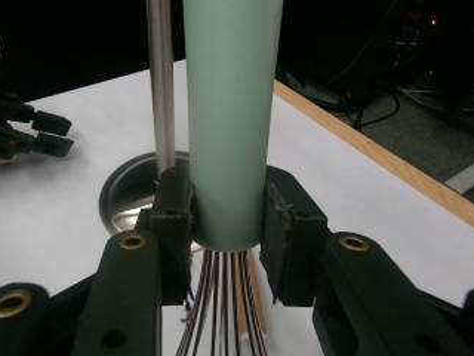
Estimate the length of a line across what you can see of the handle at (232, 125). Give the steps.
Real size: about 2.1 cm
Opposite edges: (188, 125), (268, 125)
Size in the image = 268 - 188 = 80 px
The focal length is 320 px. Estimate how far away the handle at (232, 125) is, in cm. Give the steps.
Distance = focal length * real size / size in the image = 320 * 2.1 / 80 = 8.4 cm
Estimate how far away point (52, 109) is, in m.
0.46
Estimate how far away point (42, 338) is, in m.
0.06
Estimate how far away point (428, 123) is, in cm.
152.5
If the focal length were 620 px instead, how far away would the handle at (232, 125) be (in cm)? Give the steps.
Distance = focal length * real size / size in the image = 620 * 2.1 / 80 = 16.3 cm
